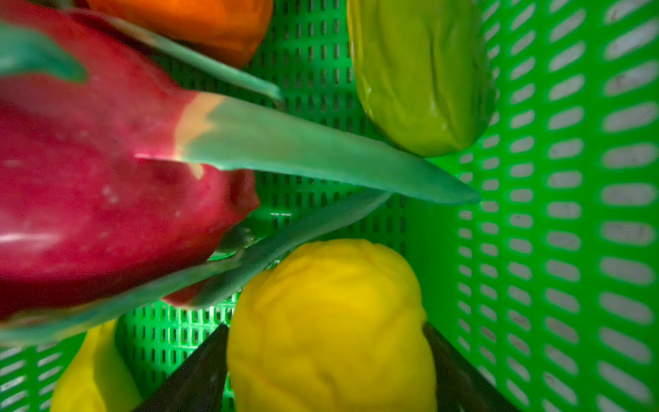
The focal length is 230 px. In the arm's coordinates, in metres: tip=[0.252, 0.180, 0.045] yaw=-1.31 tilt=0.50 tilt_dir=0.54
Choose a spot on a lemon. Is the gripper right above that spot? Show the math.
Lemon: pixel (328, 296)
Going straight down, the gripper lands at: (322, 335)
Offset right in the picture: about 0.005 m
Offset up in the picture: about 0.022 m
Picture right, in the arm's axes = (cos(yaw), sin(yaw)) = (cos(-1.31), sin(-1.31)) = (0.258, -0.966)
Picture up, in the arm's axes = (-sin(yaw), cos(yaw)) = (0.966, 0.258)
Move = offset right * picture right + offset up * picture up = 0.005 * (0.258, -0.966) + 0.022 * (0.966, 0.258) = (0.023, 0.001) m
New position = tip + move = (0.252, 0.180) + (0.023, 0.001) = (0.275, 0.181) m
Length of the move = sqrt(0.023^2 + 0.001^2) = 0.023 m
Lined up (within 0.02 m)? 0.023 >= 0.02, so no
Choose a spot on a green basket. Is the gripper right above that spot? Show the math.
Green basket: pixel (556, 214)
Going straight down, the gripper lands at: (322, 335)
Offset right in the picture: about 0.066 m
Offset up in the picture: about 0.048 m
Picture right, in the arm's axes = (cos(yaw), sin(yaw)) = (cos(-1.31), sin(-1.31)) = (0.258, -0.966)
Picture up, in the arm's axes = (-sin(yaw), cos(yaw)) = (0.966, 0.258)
Move = offset right * picture right + offset up * picture up = 0.066 * (0.258, -0.966) + 0.048 * (0.966, 0.258) = (0.063, -0.051) m
New position = tip + move = (0.252, 0.180) + (0.063, -0.051) = (0.315, 0.129) m
Length of the move = sqrt(0.063^2 + (-0.051)^2) = 0.081 m
Lined up (within 0.02 m)? 0.081 >= 0.02, so no
